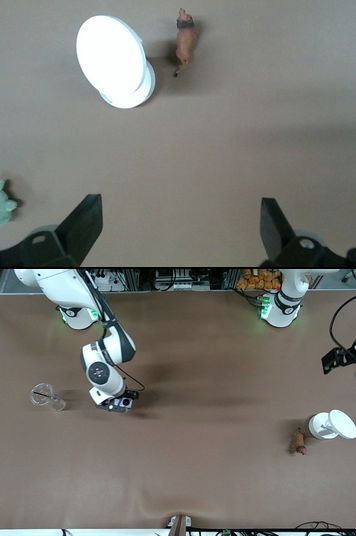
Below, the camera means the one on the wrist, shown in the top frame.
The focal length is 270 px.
As viewed from the wrist camera, by how much is the lion statue at (185, 43) above or below the gripper's line?
=> 15.9 centimeters up
How far forward, along the gripper's axis, is the lion statue at (185, 43) from the tips of the jaws?
=> about 36.5 centimeters
